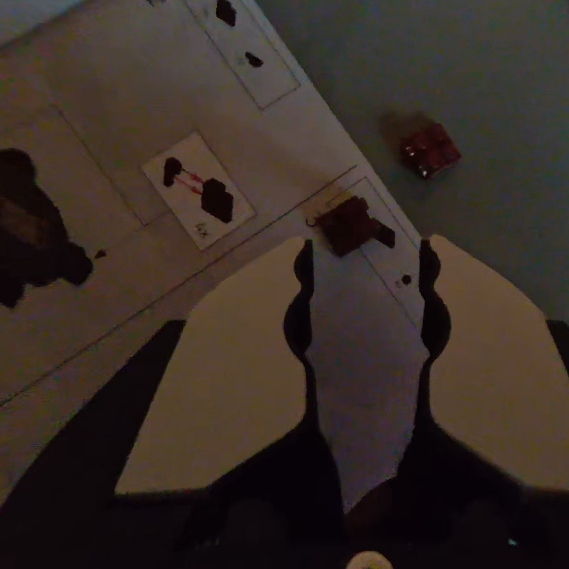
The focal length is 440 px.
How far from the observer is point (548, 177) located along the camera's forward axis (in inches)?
5.97

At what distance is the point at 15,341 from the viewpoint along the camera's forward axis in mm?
167

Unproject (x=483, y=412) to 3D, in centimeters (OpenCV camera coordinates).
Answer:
(3.3, 2.1, 6.8)

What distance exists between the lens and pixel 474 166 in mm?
155

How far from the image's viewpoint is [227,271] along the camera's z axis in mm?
162

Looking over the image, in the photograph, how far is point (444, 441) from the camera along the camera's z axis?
0.066m

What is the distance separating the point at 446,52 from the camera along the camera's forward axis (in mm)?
158

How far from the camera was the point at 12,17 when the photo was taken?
0.562 feet

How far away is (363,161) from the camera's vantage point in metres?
0.159

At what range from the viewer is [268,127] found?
0.534 ft

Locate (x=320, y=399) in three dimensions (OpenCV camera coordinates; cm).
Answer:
(1.5, 4.0, 15.6)

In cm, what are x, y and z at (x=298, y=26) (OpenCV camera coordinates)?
(0.7, -9.5, 16.4)
